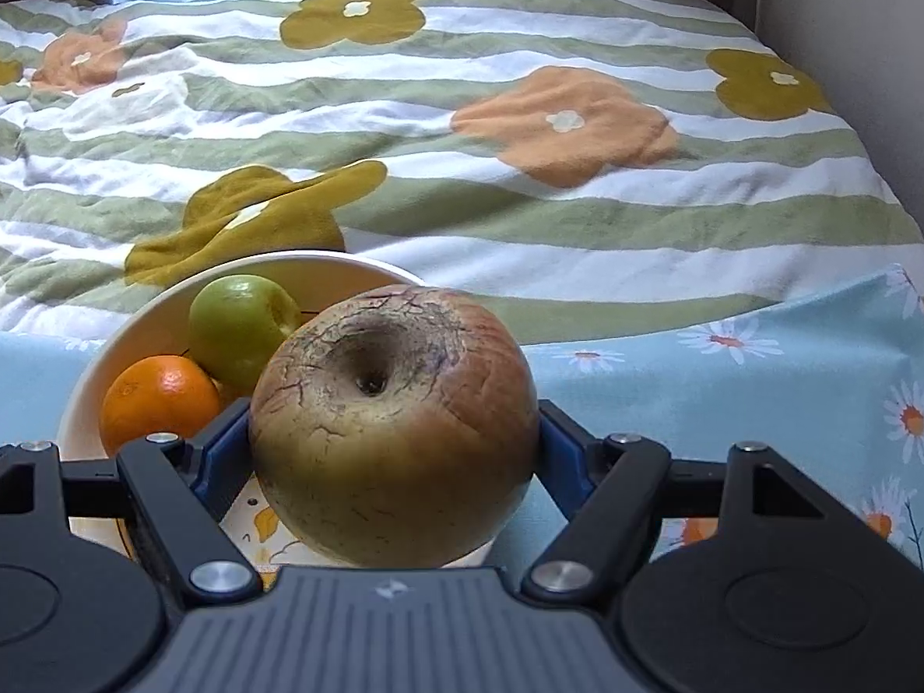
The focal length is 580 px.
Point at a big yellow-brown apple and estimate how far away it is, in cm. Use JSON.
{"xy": [391, 430], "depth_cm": 10.3}
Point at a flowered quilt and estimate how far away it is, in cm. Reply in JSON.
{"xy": [599, 159], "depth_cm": 65.0}
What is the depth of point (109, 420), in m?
0.221
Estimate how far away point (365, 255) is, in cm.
58.7
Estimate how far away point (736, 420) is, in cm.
23.8
